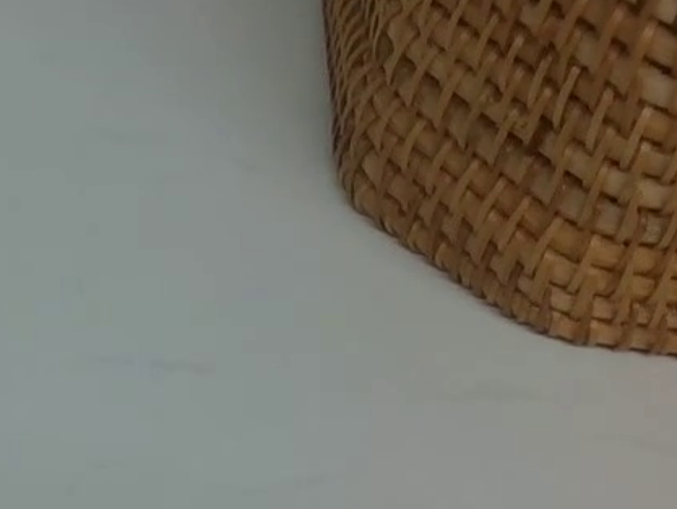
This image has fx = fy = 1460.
From this vantage point, how far off is the spot at (267, 197), in cm? Return JSON.
=> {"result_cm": 32.6}
From the camera, how far is the spot at (7, 143), in cm? Return JSON.
=> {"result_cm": 31.6}
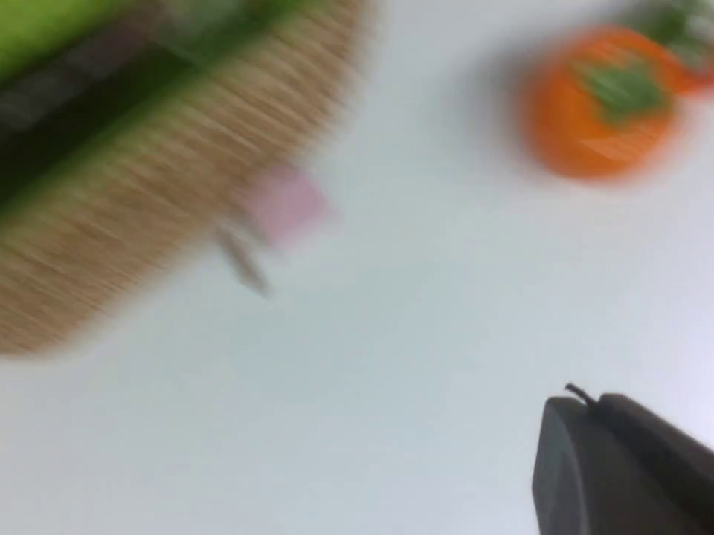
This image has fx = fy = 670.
From this vantage point, how far off is the spot at (610, 501), in cm? Return JSON.
=> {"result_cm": 8.3}
From the camera, how far is the spot at (222, 120), in cm? Return JSON.
=> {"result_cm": 25.9}
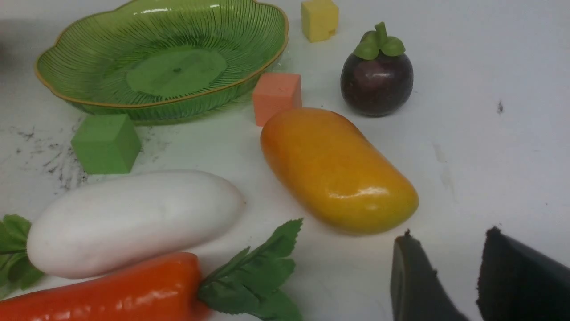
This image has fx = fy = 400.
From this vantage point, how far off is the spot at (175, 253), in cm? Return JSON.
=> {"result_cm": 22.6}
From the camera, how far is the spot at (529, 148), in cm? Return JSON.
=> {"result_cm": 31.7}
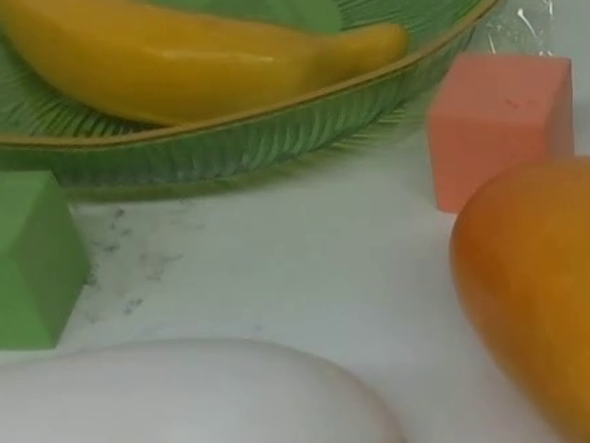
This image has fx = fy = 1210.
From this vantage point, how far off is the spot at (364, 102), in cm? Return JSON.
=> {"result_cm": 36.0}
From the camera, how far is the spot at (403, 165), in cm? Return JSON.
=> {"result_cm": 38.1}
